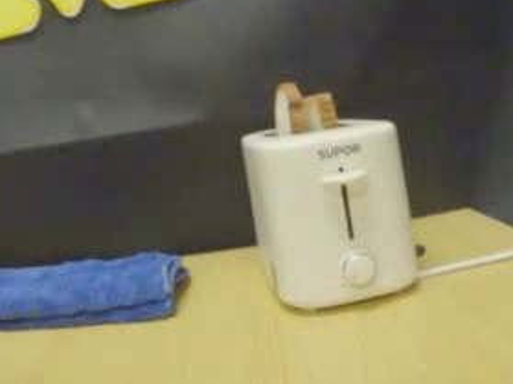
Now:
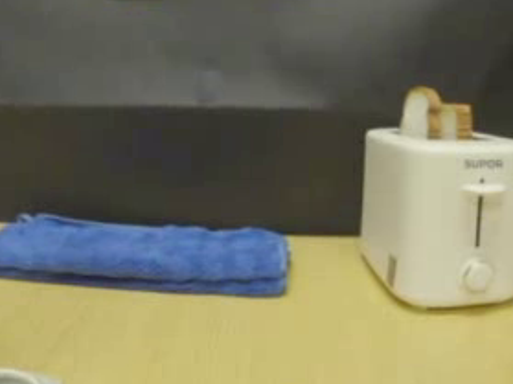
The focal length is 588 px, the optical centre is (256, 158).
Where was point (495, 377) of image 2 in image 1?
[377, 375]
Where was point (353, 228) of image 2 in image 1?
[251, 238]
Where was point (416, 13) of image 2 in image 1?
[276, 9]
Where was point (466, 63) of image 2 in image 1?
[335, 51]
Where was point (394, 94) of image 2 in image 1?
[264, 95]
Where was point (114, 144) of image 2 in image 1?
[10, 188]
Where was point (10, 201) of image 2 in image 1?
out of view
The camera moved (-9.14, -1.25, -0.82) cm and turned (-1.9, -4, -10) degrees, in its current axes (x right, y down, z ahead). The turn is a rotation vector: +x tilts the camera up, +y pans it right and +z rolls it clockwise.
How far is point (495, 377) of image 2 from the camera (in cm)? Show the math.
Match in image 1: (377, 375)
Lens distortion: too large to triangulate
Depth by eye ≈ 36.2 cm
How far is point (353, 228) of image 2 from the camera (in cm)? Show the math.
Match in image 1: (251, 238)
Lens distortion: too large to triangulate
Depth by eye ≈ 76.8 cm
